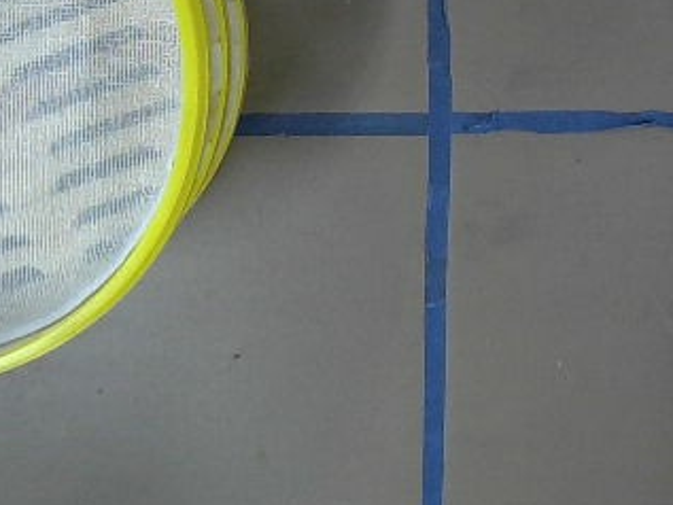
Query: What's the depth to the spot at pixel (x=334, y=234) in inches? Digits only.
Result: 17.4
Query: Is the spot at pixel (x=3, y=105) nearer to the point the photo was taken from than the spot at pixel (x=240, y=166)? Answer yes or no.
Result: yes
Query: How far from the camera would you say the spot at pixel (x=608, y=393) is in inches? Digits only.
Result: 18.1
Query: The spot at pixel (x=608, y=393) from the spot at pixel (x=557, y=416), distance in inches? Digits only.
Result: 1.0
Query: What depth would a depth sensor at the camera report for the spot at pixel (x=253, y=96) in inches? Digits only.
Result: 16.7
